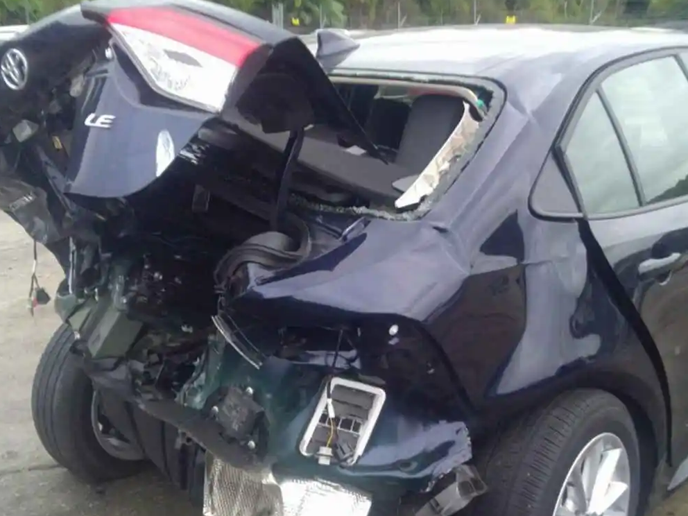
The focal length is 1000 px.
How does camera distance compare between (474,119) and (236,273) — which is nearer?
(236,273)

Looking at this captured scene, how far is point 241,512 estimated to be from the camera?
2.54 meters

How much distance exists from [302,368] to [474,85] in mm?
1058

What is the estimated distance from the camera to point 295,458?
7.98ft

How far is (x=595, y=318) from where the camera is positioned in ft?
9.33

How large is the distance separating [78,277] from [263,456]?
1.02 metres

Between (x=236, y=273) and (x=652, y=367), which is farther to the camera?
(x=652, y=367)

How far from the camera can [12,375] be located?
17.2ft

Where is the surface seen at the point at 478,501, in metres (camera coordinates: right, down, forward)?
(0.36, 0.66, 2.64)

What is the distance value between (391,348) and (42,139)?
1.19 metres

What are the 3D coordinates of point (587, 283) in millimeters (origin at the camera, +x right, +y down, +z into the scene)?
(690, 74, 2838)

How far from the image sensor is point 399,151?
9.81 ft

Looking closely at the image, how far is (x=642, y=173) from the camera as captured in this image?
10.6ft

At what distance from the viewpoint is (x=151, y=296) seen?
2.91 m

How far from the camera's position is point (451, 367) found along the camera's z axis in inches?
96.5

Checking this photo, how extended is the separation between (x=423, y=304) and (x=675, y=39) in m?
2.01

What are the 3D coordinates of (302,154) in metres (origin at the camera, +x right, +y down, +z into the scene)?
(-0.11, -0.28, 2.71)

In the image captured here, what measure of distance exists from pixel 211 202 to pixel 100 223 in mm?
341

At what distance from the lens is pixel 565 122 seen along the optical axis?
296cm

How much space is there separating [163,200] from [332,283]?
0.57 m

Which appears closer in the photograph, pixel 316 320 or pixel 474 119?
pixel 316 320
